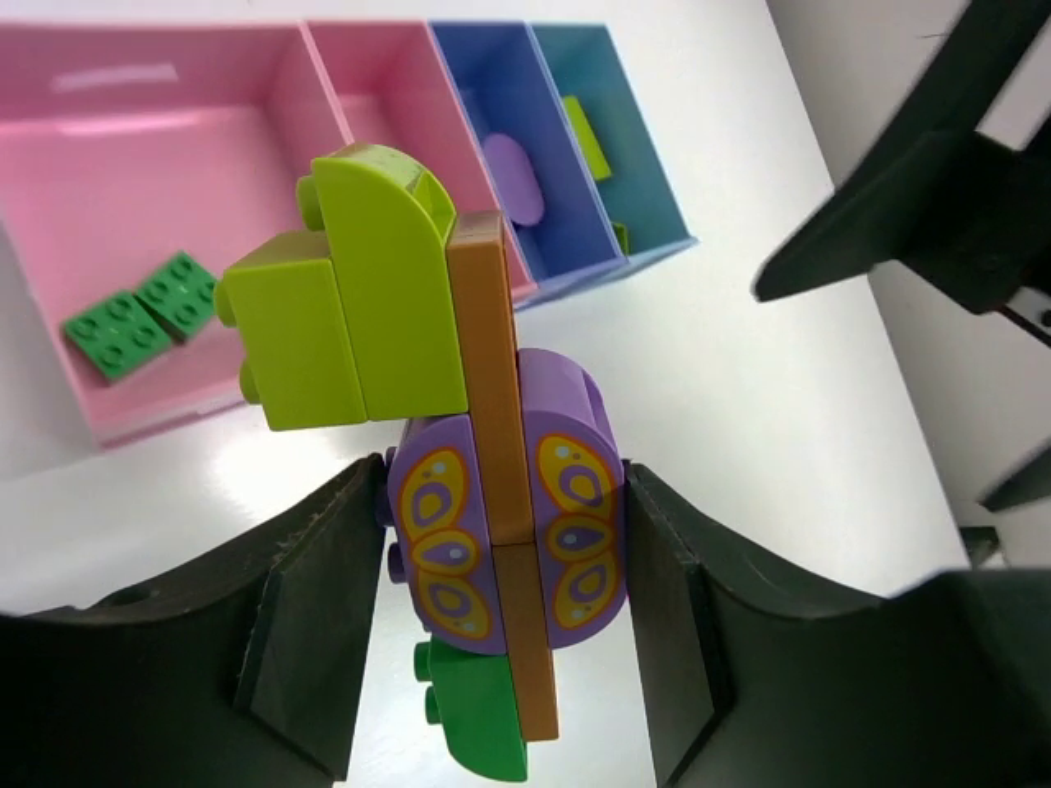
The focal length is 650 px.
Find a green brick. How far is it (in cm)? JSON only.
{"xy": [115, 332], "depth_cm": 29.4}
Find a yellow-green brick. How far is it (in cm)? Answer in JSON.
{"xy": [279, 294], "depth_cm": 11.0}
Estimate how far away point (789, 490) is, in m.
0.561
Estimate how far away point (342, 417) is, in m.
0.120
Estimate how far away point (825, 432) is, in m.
0.607
